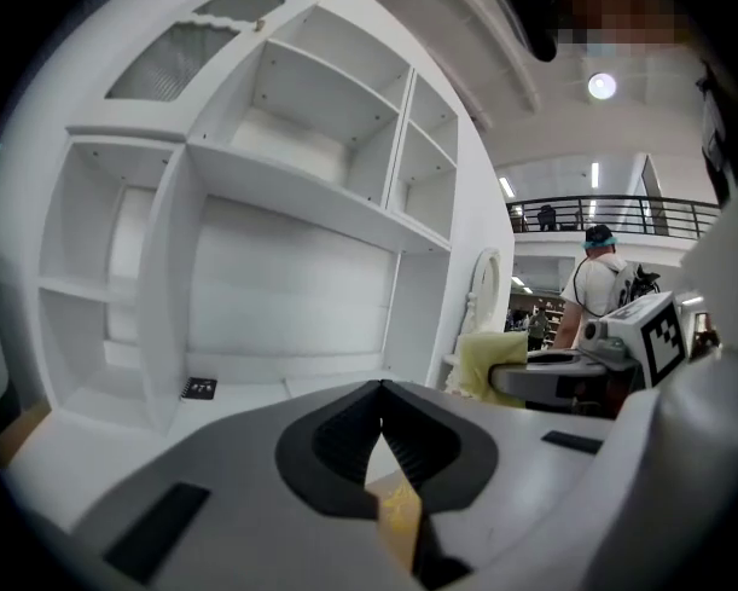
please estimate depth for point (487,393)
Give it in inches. approx. 5.8 inches
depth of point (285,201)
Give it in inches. approx. 15.6 inches
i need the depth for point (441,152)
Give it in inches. approx. 19.3 inches
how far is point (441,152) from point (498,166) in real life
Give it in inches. approx. 184.8 inches
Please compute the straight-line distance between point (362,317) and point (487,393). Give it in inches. approx. 22.7 inches
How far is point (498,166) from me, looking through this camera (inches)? approx. 126.2 inches
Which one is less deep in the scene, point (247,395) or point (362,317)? point (247,395)
